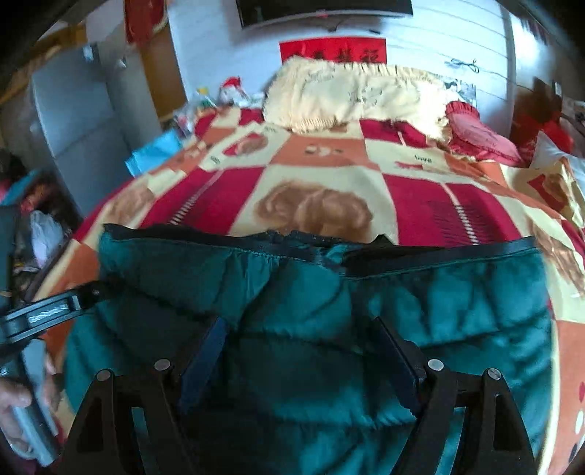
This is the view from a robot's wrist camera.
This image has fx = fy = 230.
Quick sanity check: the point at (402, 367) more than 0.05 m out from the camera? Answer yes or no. Yes.
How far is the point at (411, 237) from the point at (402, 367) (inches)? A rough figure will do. Around 10 in, point to point.
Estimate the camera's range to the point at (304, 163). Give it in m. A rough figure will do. It's roughly 0.49 m from the lens.
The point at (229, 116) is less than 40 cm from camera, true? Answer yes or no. No.
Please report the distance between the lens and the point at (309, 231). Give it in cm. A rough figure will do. It's roughly 32 cm from the lens.
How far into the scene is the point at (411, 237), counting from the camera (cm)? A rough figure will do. Its depth is about 28 cm.
